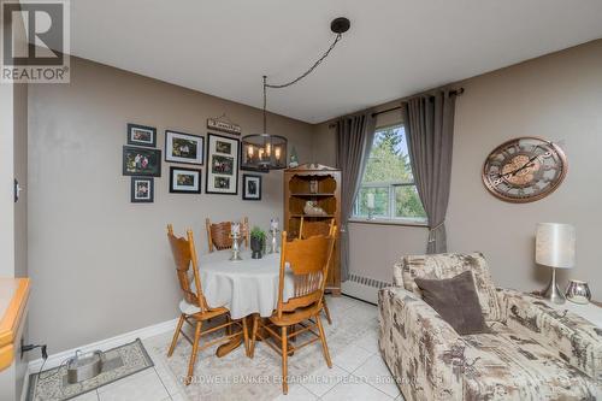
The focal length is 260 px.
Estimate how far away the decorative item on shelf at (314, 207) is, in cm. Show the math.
Edges: (303, 211), (326, 211)
True span ≈ 30.6 cm
Apparent span = 326 − 303 = 23 px
Distance = focal length × true span ÷ apparent span = 260 × 30.6 ÷ 23 = 345.9 cm
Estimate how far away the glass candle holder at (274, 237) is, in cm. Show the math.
Edges: (274, 218), (274, 253)
True span ≈ 35.2 cm
Apparent span = 253 − 218 = 35 px
Distance = focal length × true span ÷ apparent span = 260 × 35.2 ÷ 35 = 261.5 cm
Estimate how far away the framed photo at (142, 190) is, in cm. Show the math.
Edges: (142, 177), (142, 203)
True span ≈ 24.2 cm
Apparent span = 203 − 177 = 26 px
Distance = focal length × true span ÷ apparent span = 260 × 24.2 ÷ 26 = 242.0 cm
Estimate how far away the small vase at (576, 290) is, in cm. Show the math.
Edges: (564, 293), (591, 293)
True span ≈ 18.1 cm
Apparent span = 591 − 564 = 27 px
Distance = focal length × true span ÷ apparent span = 260 × 18.1 ÷ 27 = 174.3 cm
